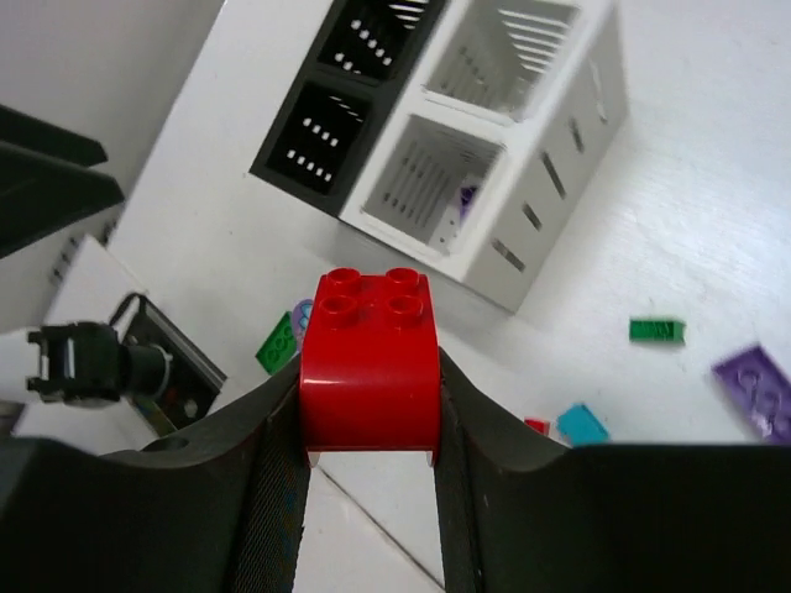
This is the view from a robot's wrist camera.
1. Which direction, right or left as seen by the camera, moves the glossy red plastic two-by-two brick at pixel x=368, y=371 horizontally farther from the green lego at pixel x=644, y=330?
left
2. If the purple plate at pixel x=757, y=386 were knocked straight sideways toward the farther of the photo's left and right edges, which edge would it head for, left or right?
left
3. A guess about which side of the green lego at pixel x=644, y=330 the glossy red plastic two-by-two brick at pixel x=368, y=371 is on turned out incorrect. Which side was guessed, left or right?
right
